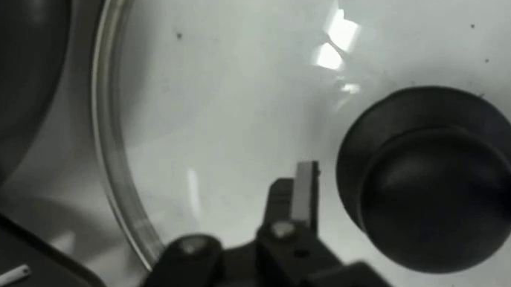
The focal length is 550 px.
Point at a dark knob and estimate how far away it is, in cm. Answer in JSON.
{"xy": [430, 167], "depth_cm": 16.4}
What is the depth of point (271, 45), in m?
0.204
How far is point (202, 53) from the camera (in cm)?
20.8
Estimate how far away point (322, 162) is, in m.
0.217
